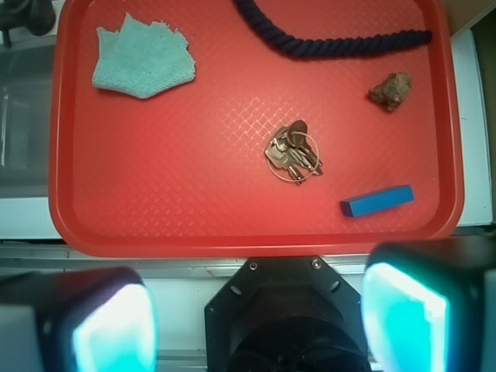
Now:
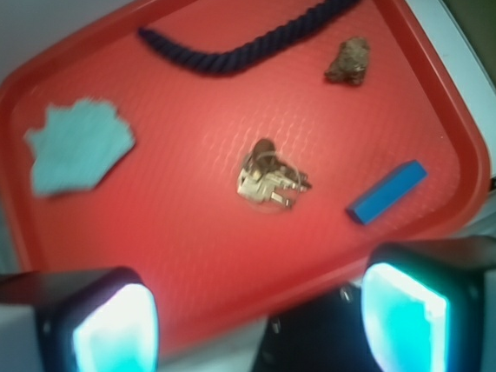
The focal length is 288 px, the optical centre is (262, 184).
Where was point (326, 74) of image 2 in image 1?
[370, 92]
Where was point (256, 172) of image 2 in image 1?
[284, 144]
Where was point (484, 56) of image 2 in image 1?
[492, 132]
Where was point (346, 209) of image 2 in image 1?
[340, 202]
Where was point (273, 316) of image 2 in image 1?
[252, 260]
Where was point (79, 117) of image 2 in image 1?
[154, 36]
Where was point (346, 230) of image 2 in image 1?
[333, 218]
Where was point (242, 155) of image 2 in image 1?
[279, 126]
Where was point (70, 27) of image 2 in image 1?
out of view
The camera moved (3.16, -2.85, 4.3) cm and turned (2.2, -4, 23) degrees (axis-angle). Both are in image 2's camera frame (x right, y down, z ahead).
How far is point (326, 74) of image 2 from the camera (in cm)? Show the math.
Match in image 1: (370, 92)
Lens distortion: small
Without the rotation = (370, 92) rotated by (-2.2, 4, -23) degrees = (348, 63)
Disparity in x = 348 − 326 = 22 px
Pixels from centre = 348 − 262 = 86 px
Depth = (focal length × move right − pixels from centre × move ahead) / disparity = (288 × 3.16 − 86 × 4.3) / 22 = (910.08 − 369.8) / 22 = 540.28 / 22 = 24.6 cm
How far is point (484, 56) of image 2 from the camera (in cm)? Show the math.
Match in image 1: (492, 132)
Lens distortion: too large to triangulate
Estimated depth ≈ 24.2 cm
